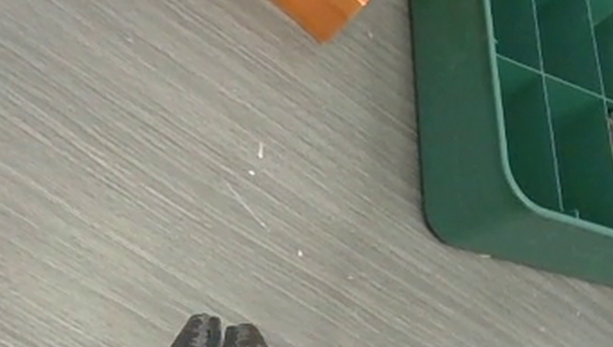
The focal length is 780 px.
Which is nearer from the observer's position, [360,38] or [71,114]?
[71,114]

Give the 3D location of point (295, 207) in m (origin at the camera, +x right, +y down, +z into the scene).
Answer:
(-0.007, 0.021, 0.469)

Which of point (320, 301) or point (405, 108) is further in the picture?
point (405, 108)

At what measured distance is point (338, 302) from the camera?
458 millimetres

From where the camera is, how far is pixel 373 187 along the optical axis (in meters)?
0.509

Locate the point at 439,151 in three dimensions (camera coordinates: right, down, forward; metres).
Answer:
(0.085, -0.013, 0.519)

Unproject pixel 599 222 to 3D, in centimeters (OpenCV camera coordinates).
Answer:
(19.3, 3.4, 53.4)

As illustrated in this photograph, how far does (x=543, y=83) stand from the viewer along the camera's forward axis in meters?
0.532

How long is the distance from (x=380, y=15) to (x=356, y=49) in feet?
0.143

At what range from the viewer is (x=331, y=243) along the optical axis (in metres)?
0.473

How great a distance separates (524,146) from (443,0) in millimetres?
114

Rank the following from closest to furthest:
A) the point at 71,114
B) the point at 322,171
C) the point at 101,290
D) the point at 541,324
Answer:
1. the point at 101,290
2. the point at 71,114
3. the point at 322,171
4. the point at 541,324

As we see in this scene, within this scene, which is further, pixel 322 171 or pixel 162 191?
pixel 322 171

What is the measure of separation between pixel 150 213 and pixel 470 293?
22.6cm

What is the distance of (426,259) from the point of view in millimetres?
510

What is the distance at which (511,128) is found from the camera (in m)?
0.543

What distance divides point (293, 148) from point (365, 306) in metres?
0.106

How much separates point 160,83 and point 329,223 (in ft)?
0.431

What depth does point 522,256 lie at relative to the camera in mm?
532

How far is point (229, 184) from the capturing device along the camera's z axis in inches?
17.70

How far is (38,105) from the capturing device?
1.327 feet

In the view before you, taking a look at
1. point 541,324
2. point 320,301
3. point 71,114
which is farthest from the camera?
point 541,324

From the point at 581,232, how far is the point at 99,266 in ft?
0.933
